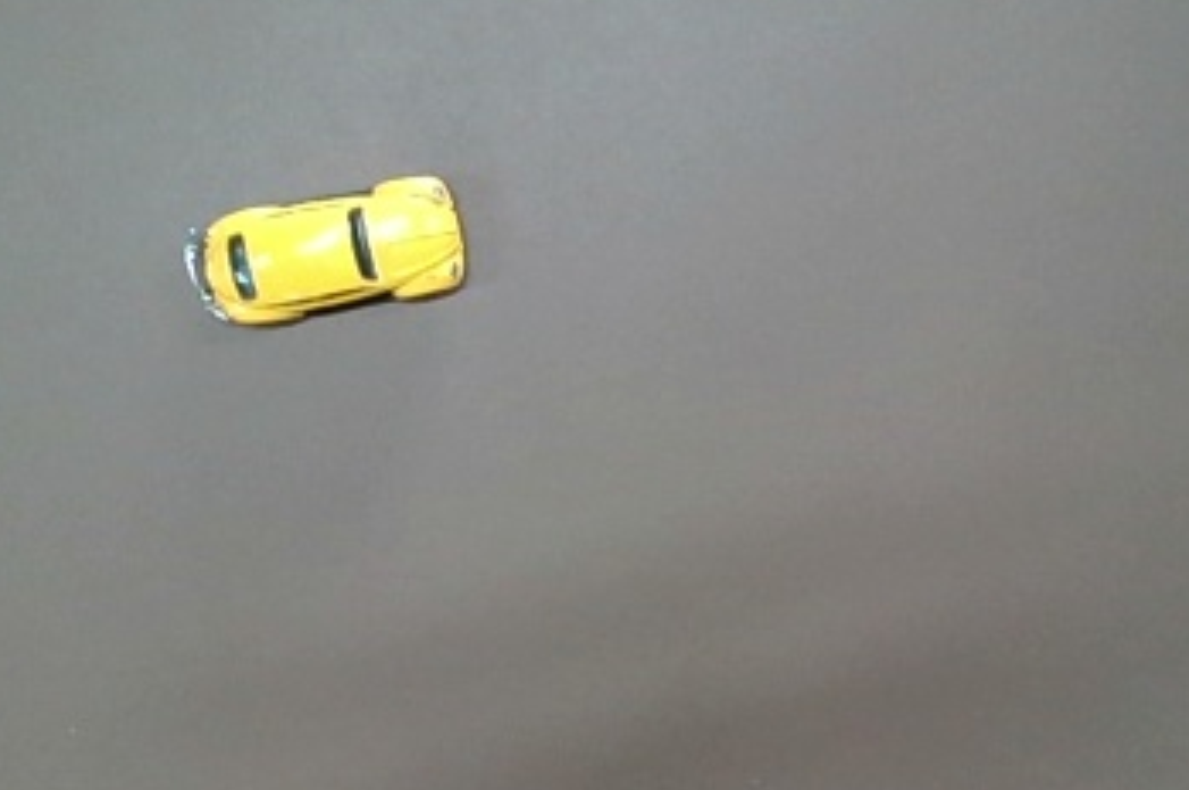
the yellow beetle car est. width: 45 mm
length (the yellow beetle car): 117 mm
